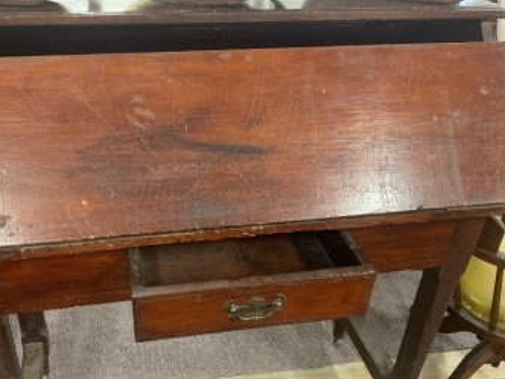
Operator: distance camera the desk drawer located at column 247, row 283
Tell me briefly.
Robot: 1.20 m or so.
Operator: How much farther than the desk fold-down cover located at column 198, row 143 is the chair leg located at column 457, row 378 from the camera? Answer in a sentence.
Robot: The chair leg located at column 457, row 378 is 0.46 m farther back.
Operator: What distance separates the tapered desk leg located at column 425, row 324 from the camera? Answer in a sentence.
Robot: The tapered desk leg located at column 425, row 324 sits about 1.47 m away.
Operator: I'd like the distance from the camera to the spot at column 224, row 11. Tell me briefly.
Robot: 1.24 m or so.
Operator: The spot at column 174, row 75 — depth? Tell me briefly.
Robot: About 1.23 m from the camera.
Operator: I'm checking: the spot at column 215, row 363 further than 3 m from the camera?
Robot: no
